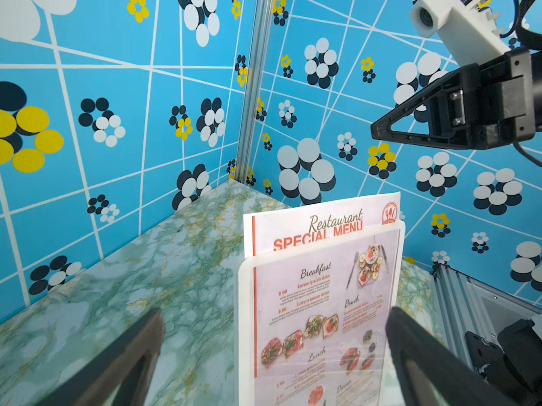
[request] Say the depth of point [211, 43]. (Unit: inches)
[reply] 19.9 inches
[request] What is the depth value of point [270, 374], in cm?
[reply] 22.7 centimeters
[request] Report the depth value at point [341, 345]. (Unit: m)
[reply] 0.267 meters
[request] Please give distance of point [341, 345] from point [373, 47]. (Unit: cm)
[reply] 61.6 centimeters
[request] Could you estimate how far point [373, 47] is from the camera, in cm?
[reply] 55.1 centimeters
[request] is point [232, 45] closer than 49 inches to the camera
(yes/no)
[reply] yes
